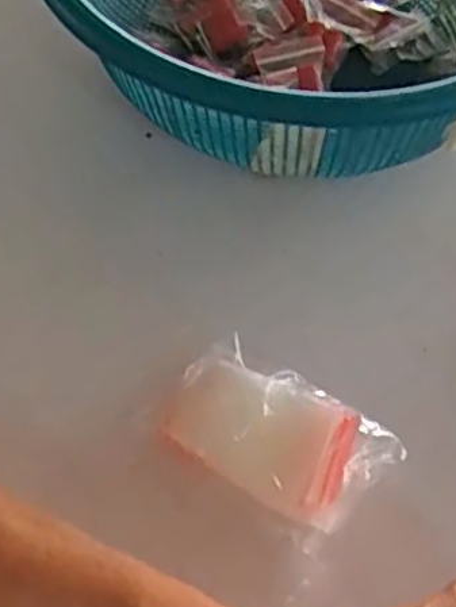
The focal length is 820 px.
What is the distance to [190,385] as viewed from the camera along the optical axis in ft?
1.246

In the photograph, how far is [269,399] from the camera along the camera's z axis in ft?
1.216

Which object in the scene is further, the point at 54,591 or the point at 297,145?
the point at 297,145

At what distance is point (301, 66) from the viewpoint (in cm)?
44.7

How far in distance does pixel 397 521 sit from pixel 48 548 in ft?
0.486

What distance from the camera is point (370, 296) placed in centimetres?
43.0

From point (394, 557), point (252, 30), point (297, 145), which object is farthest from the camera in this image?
point (252, 30)

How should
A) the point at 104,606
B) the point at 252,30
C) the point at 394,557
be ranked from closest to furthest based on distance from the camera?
the point at 104,606, the point at 394,557, the point at 252,30

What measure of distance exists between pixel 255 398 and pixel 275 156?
11.6 centimetres

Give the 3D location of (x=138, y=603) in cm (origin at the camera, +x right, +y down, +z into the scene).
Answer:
(-2.8, 9.5, 27.6)

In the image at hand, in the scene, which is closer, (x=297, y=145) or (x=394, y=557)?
(x=394, y=557)

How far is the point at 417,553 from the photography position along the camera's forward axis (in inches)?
13.81

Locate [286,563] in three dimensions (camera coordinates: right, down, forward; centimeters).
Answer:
(2.4, 10.5, 34.7)

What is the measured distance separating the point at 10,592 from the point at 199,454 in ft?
0.341

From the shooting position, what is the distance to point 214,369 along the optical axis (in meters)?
0.383

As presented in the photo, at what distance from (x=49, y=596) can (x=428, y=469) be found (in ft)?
0.568

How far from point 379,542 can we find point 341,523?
1.8cm

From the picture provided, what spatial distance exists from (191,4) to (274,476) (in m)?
0.300

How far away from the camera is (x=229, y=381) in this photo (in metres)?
0.378

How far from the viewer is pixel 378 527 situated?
1.167 ft

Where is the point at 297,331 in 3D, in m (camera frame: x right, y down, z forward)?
(0.036, 0.015, 0.431)

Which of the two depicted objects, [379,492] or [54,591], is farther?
[379,492]

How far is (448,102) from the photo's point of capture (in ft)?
1.123
